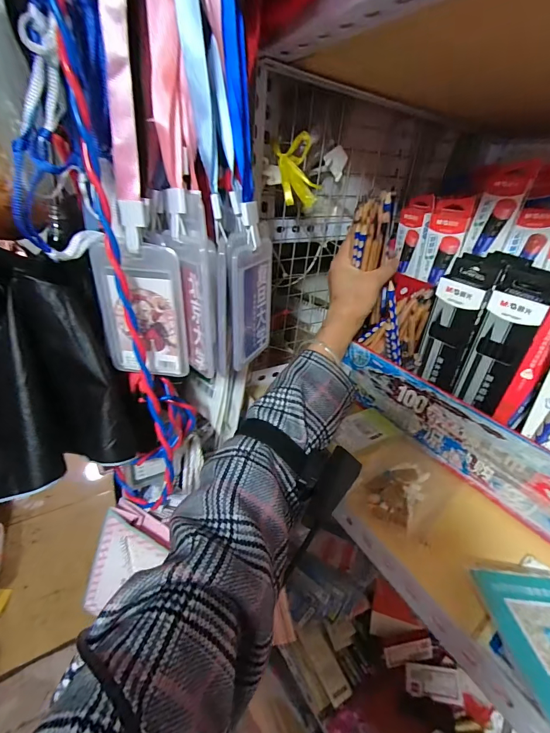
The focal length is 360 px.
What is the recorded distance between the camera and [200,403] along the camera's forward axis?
0.47 m

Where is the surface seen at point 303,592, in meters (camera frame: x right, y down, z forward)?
(0.045, 0.354, 0.559)

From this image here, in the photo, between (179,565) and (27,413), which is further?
(27,413)

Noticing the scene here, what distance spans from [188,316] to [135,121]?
0.443 feet

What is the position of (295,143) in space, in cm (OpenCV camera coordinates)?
(2.2, -24.5, 39.3)

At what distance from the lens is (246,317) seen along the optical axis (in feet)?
1.06

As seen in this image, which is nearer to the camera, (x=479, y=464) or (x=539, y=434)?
(x=539, y=434)

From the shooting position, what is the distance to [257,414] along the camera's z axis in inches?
12.97

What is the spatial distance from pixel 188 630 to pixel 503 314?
366 millimetres

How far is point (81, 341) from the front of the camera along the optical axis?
29.1 centimetres

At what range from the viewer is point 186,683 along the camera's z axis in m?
0.17

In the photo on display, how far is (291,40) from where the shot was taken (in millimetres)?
294

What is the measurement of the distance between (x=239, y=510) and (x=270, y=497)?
3.3 cm

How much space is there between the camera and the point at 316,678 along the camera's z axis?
50.1cm

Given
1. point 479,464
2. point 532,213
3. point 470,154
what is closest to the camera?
point 479,464

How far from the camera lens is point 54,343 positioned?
296mm

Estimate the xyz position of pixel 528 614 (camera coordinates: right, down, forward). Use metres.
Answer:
(0.197, 0.193, 0.278)

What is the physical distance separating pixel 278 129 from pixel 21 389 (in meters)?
0.39

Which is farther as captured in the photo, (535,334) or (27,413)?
(535,334)

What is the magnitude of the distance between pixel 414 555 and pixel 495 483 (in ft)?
0.42

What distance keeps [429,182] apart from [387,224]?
0.754 feet

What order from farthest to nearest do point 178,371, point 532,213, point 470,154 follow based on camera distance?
point 470,154 > point 532,213 > point 178,371

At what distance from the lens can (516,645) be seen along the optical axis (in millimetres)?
253
